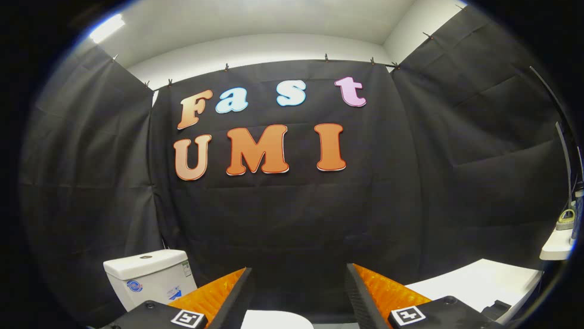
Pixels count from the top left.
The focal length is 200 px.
Based on this photo, what's the distance between the spot at pixel 236,143 and the white tank at 148,273? (in centimetres) Reply in plain English.
The distance is about 107.7 cm.
I'd like to know the distance between the spot at pixel 167,119 and the spot at pixel 370,101. (in centimetres) Reply in plain English.
Close to 173.3 cm.
the depth at the white tank at 148,273? (in centimetres) Reply in plain English.
Somewhere near 40.4 cm.
How far into the scene is the spot at pixel 306,155, counting from the camera? (in centimetres) Reply in plain English.
Roughly 125.8 cm from the viewpoint.
